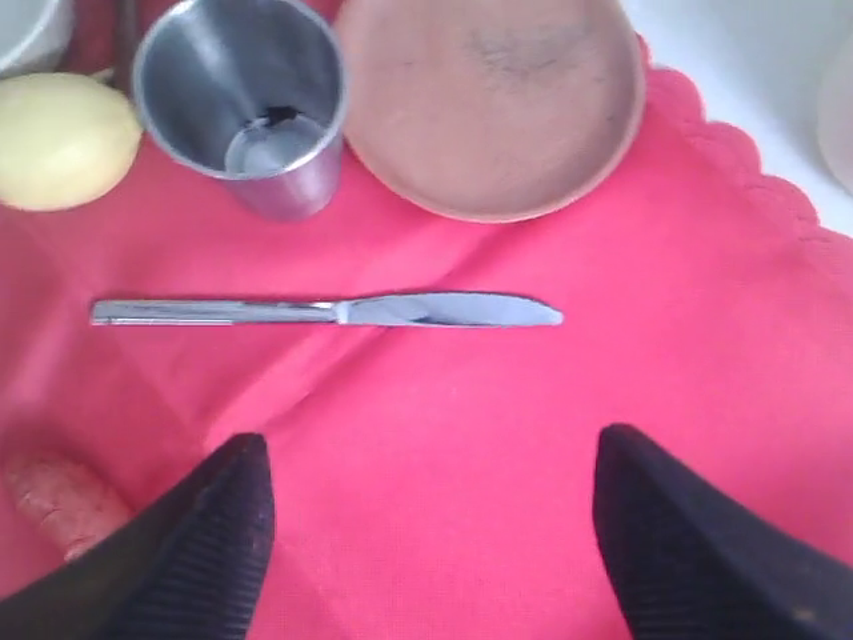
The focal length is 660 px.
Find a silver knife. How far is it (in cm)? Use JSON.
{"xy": [325, 314], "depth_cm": 30.5}
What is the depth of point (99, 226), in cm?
31.3
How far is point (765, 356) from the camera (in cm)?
30.5
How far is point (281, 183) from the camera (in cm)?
25.2
